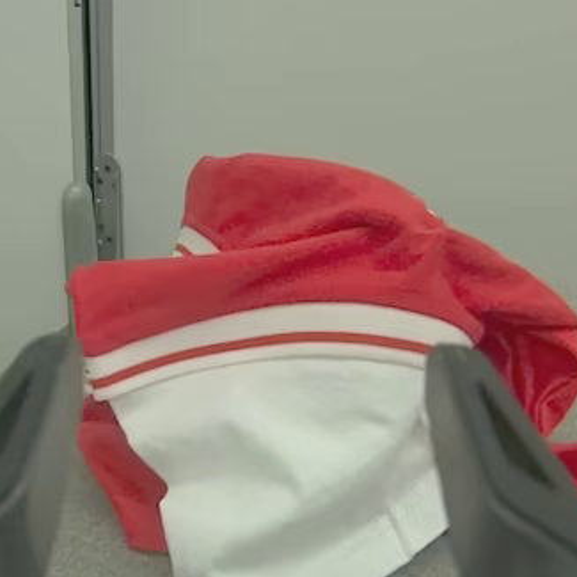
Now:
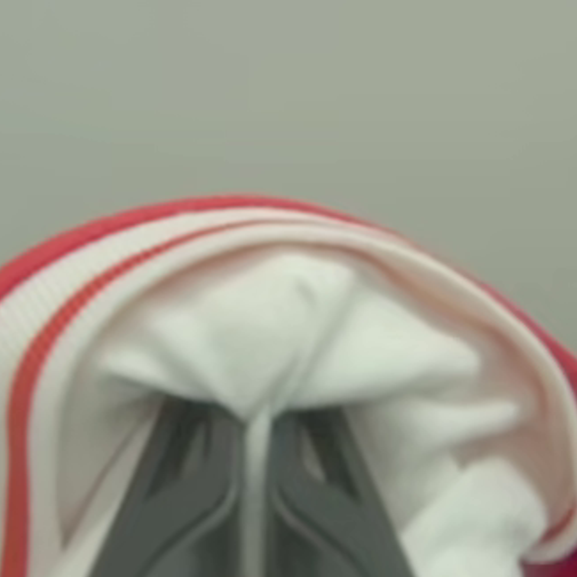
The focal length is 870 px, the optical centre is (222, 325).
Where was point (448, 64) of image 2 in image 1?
out of view
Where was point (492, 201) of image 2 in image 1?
out of view
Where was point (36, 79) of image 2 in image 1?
out of view
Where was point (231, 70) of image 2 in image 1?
out of view
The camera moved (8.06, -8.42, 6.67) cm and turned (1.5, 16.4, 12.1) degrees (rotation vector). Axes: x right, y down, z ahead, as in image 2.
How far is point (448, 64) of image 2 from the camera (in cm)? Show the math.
Match in image 1: out of view, so can't triangulate
Depth by eye: about 75.6 cm
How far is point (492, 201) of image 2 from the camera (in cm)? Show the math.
Match in image 1: out of view, so can't triangulate
Depth by eye: about 80.9 cm
